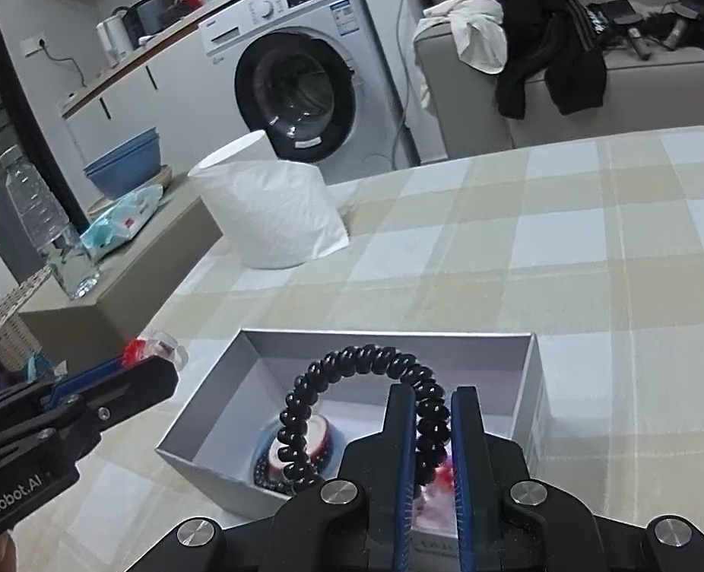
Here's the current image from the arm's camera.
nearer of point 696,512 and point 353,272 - point 696,512
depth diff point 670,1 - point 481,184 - 550 mm
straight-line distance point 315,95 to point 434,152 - 456 mm
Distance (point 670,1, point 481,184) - 1275 mm
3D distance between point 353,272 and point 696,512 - 327 mm
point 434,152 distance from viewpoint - 1415 mm
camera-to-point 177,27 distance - 1508 mm
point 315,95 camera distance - 1498 mm
